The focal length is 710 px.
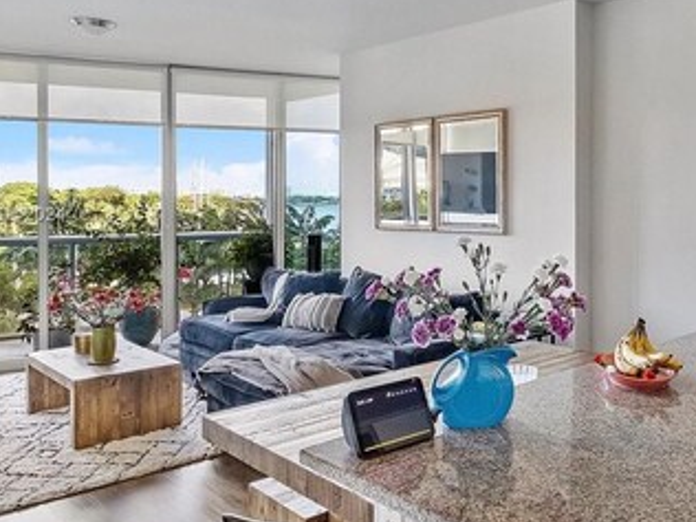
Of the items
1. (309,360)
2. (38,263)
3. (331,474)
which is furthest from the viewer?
(38,263)

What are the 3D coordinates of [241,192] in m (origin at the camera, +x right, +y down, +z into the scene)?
(-0.96, -0.66, 7.08)

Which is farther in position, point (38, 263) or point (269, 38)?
point (38, 263)

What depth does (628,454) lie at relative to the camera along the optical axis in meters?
1.35

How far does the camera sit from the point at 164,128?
670 cm

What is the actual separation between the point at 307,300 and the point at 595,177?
2.23 meters

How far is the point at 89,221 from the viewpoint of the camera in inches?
263

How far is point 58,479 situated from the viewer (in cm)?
387

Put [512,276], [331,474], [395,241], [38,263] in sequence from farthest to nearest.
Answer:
1. [38,263]
2. [395,241]
3. [512,276]
4. [331,474]

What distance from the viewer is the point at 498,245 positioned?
14.7 feet

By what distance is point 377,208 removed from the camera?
555 centimetres

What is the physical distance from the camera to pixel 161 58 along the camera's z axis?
21.0 feet

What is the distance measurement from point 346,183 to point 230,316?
1.37m

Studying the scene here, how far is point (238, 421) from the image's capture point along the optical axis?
2233mm

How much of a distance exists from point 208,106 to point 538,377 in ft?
17.3

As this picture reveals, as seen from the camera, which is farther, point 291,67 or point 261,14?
point 291,67

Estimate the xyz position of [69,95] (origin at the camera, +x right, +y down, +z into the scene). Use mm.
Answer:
(-2262, -1398, 6478)

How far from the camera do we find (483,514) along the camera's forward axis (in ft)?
3.74

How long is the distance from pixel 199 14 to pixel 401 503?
4.21 meters

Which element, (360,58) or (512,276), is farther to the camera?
(360,58)

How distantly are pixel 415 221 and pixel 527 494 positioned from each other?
13.2 ft

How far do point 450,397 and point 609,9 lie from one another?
10.6 ft

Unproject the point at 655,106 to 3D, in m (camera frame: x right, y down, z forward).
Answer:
(1.70, -0.85, 3.69)
